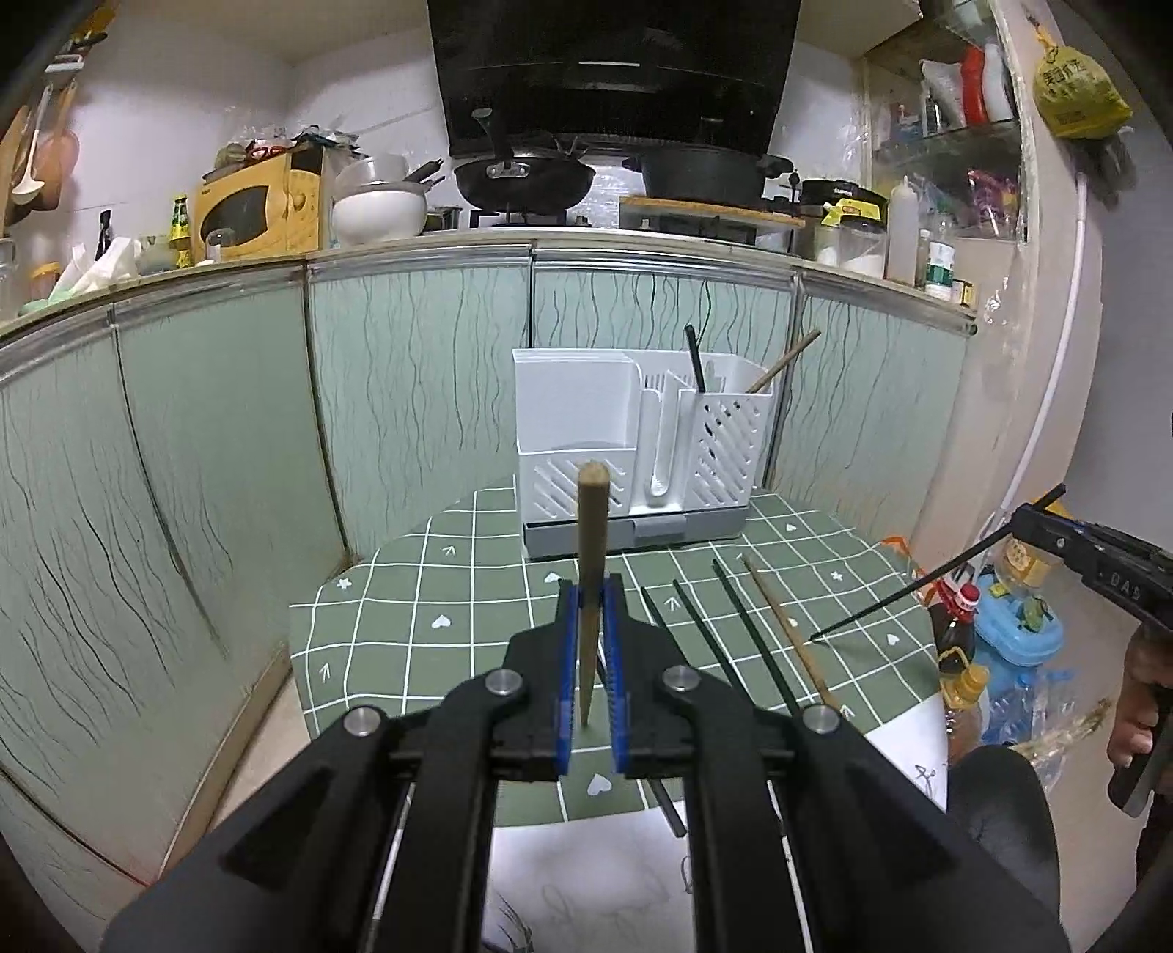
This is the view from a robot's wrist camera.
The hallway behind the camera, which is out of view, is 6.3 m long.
Q1. width check, the white utensil holder at 638,439 vs 15 inches: is it wider
A1. No.

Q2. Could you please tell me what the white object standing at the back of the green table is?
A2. A plastic utensil holder

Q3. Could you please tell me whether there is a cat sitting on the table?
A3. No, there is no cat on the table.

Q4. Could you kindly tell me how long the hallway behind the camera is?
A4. 6.3 m

Q5. Along the viewing direction, how far away is the white bowl at 380,209? No need to be exact.
A5. 25 inches.

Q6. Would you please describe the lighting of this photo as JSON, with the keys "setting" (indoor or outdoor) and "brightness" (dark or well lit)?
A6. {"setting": "indoor", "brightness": "well lit"}

